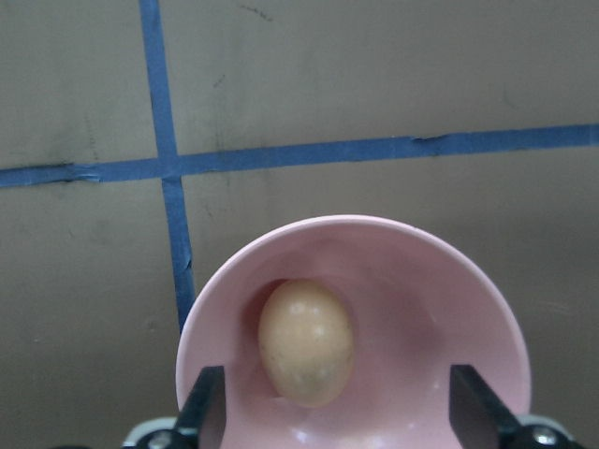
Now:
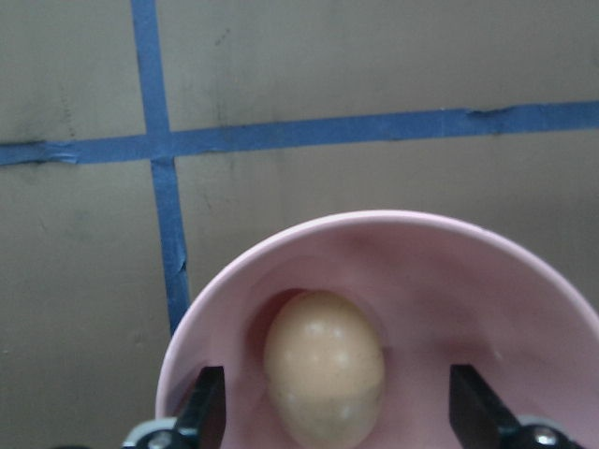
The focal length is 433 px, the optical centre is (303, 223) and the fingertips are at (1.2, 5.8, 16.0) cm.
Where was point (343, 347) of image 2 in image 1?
[321, 321]
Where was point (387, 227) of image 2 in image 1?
[350, 228]
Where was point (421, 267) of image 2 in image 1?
[378, 260]
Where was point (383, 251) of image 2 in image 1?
[348, 247]
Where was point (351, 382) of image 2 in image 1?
[327, 345]
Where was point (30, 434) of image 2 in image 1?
[57, 412]
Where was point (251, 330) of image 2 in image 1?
[246, 313]
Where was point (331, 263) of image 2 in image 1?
[309, 257]
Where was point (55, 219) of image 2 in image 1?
[81, 227]
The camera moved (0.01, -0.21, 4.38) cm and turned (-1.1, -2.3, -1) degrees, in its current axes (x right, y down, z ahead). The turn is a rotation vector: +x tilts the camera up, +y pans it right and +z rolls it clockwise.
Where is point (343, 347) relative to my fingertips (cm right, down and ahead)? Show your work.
In image 1: (321, 321)
Lens distortion: small
Corrected for the turn = (321, 321) rotated by (1.1, 2.3, 1) degrees = (337, 313)
Parallax in y = 313 - 347 = -34 px
Pixels from centre = 313 - 223 = 90 px
Depth = (focal length * move down - pixels from centre * move ahead) / parallax = (433 * (-0.21) - 90 * 4.38) / (-34) = (-90.93 - 394.2) / (-34) = -485.13 / (-34) = 14.3 cm
Right of the camera = (x - centre x) * depth / focal length = (343 - 303) * 14.3 / 433 = 1.3 cm
Down from the camera = (y - centre y) * depth / focal length = (347 - 223) * 14.3 / 433 = 4.1 cm
Offset = (right, down, depth) - fingertips = (1.3, 4.1, 14.3) - (1.2, 5.8, 16.0) = (0.1, -1.7, -1.7) cm
Between the fingers? no
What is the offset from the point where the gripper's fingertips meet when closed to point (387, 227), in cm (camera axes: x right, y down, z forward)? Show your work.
In image 1: (350, 228)
Lens distortion: small
Corrected for the turn = (350, 228) rotated by (1.1, 2.3, 1) degrees = (368, 221)
Parallax in x = 368 - 387 = -19 px
Pixels from centre = 368 - 303 = 65 px
Depth = (focal length * move right - pixels from centre * move ahead) / parallax = (433 * 0.01 - 65 * 4.38) / (-19) = (4.33 - 284.7) / (-19) = -280.37 / (-19) = 14.8 cm
Right of the camera = (x - centre x) * depth / focal length = (387 - 303) * 14.8 / 433 = 2.9 cm
Down from the camera = (y - centre y) * depth / focal length = (227 - 223) * 14.8 / 433 = 0.1 cm
Offset = (right, down, depth) - fingertips = (2.9, 0.1, 14.8) - (1.2, 5.8, 16.0) = (1.7, -5.7, -1.2) cm
Between the fingers? no
